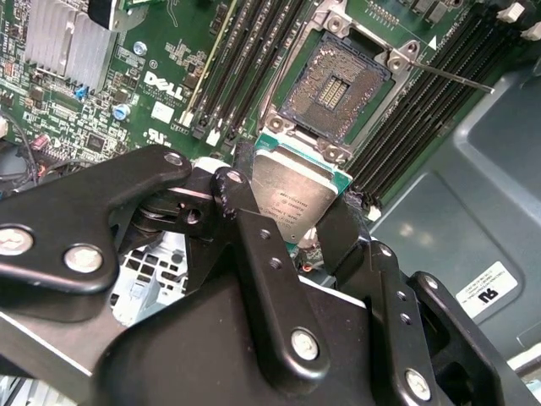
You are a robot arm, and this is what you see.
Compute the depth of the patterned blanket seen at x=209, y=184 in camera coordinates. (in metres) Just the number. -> patterned blanket not visible
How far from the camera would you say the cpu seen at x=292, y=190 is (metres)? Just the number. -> 0.154
